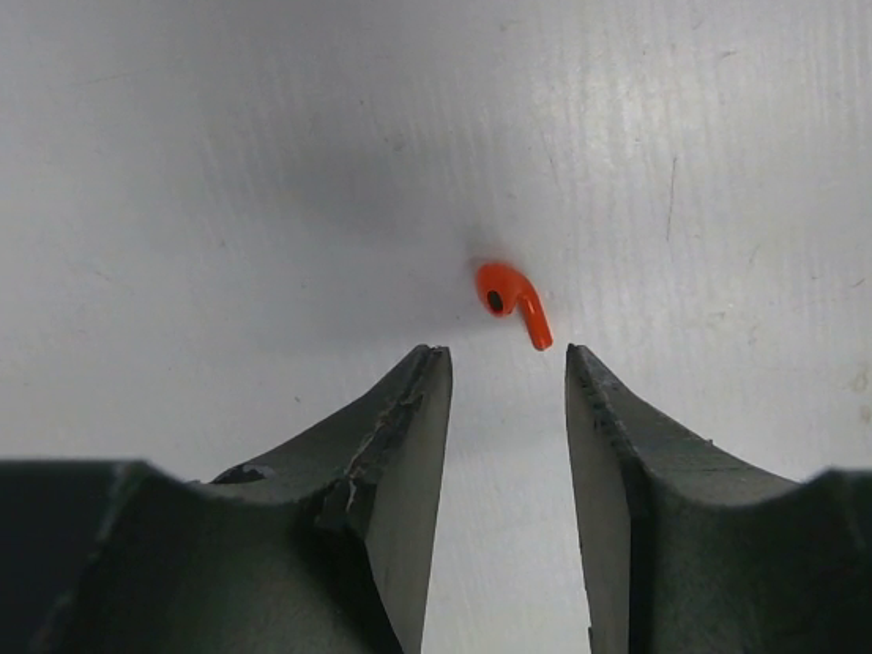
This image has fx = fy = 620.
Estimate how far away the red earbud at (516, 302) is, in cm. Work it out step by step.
Real size ≈ 3.1 cm
Opposite edges: (480, 266), (553, 339)
Size in pixels = √((553 - 480)² + (339 - 266)²) = 103 px
Depth = focal length × real size / size in pixels = 620 × 3.1 / 103 = 18.7 cm
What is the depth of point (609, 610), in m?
0.081
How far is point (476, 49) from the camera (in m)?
0.161
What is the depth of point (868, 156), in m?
0.176
